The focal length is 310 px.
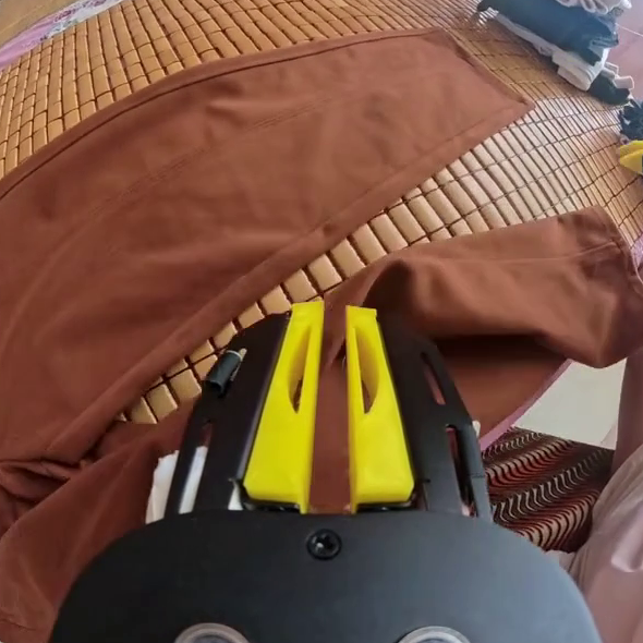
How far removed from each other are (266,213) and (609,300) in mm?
419

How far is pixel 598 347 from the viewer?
252 mm

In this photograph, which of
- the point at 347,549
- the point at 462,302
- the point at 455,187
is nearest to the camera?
the point at 347,549

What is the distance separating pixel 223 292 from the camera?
25.4 cm

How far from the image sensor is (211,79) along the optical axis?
0.287m

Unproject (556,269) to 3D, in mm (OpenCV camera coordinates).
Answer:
(269, -56, 285)

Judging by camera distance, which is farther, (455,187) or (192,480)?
(455,187)

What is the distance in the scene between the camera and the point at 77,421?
199 mm

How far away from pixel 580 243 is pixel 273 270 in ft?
1.249

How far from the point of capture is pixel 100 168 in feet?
0.842

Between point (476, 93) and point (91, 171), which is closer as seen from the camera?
point (91, 171)

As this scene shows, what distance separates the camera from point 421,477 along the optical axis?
63 millimetres

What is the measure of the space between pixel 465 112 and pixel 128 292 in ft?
1.513

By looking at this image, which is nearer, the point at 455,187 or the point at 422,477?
the point at 422,477

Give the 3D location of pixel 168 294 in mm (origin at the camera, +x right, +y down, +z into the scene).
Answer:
(-133, -22, 246)

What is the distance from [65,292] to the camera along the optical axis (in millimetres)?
229

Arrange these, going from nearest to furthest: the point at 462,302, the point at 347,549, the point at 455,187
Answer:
1. the point at 347,549
2. the point at 462,302
3. the point at 455,187

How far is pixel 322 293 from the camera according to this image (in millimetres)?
269

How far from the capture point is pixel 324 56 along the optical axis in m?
0.327

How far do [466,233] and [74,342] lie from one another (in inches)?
15.79

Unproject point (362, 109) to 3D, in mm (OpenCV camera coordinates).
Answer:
(48, -256, 314)

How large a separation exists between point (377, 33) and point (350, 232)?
0.384 metres

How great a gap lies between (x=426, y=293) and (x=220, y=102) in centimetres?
32.0
